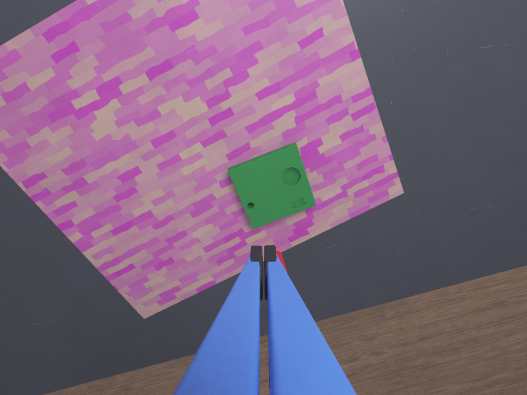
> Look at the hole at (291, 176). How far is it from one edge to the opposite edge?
2.6 centimeters
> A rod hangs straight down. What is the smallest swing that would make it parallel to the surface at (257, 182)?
90°
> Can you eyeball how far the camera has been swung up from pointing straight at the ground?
25°
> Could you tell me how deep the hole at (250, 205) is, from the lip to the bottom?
0.9 centimeters
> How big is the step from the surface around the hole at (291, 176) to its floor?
0.6 centimeters
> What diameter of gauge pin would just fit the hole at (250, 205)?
0.9 centimeters
